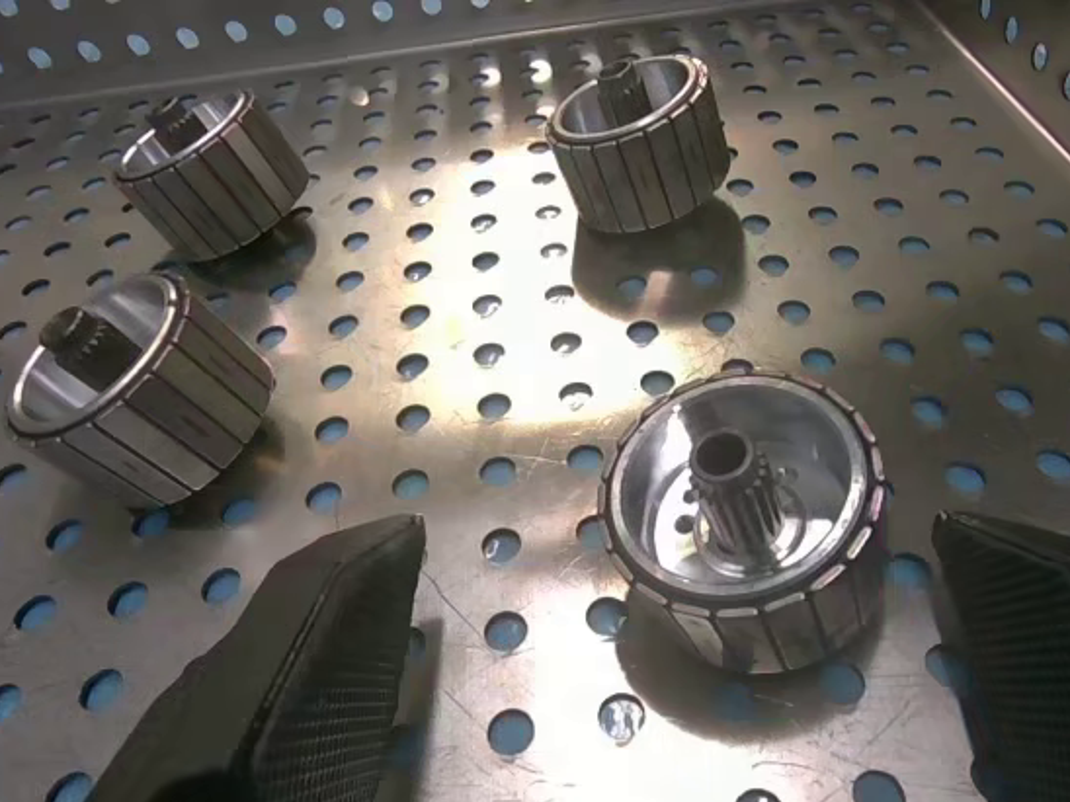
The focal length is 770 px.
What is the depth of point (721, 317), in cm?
14.5
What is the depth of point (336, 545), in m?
0.09
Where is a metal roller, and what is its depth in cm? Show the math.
Location: (139, 395)
Opposite edges: (53, 316), (216, 474)
Size in pixels = sqrt((216 - 53)^2 + (474 - 316)^2) = 227 px
True size: about 3.5 cm
Depth = focal length * true size / size in pixels = 770 * 3.5 / 227 = 11.9 cm
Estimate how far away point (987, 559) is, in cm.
9.0
